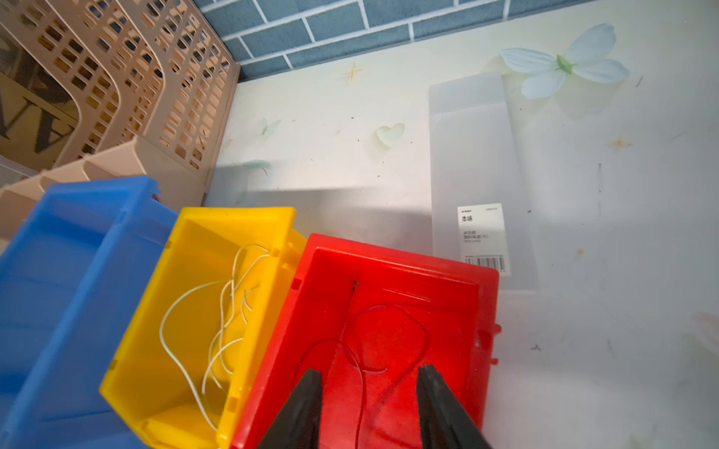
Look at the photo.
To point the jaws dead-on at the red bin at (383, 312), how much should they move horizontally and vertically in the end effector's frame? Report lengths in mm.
16 mm right / 67 mm down
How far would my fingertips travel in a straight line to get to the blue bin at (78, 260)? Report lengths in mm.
approx. 352 mm
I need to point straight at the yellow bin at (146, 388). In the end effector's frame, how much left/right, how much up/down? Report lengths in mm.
172 mm left / 104 mm down
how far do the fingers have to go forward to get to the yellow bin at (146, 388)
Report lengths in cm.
approx. 6.3 cm
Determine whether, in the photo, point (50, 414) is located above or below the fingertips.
below
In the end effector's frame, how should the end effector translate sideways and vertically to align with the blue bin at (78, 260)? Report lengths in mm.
306 mm left / 58 mm down
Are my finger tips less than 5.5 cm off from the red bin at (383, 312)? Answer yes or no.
no
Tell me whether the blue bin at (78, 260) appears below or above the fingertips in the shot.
above
